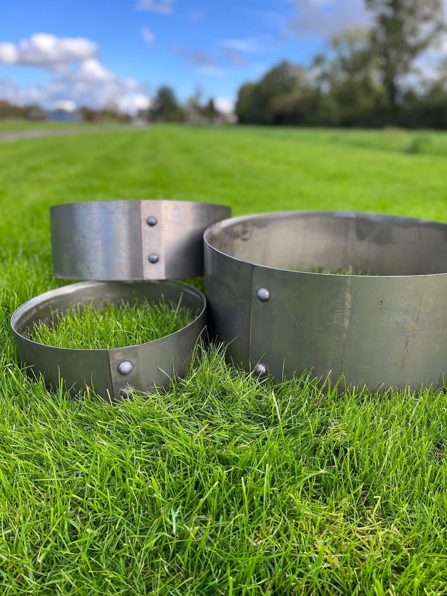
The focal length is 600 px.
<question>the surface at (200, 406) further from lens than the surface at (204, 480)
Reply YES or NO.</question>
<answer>YES.</answer>
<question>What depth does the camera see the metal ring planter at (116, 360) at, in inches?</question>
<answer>About 35.2 in.</answer>
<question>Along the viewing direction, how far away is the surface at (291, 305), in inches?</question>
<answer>About 35.6 in.</answer>
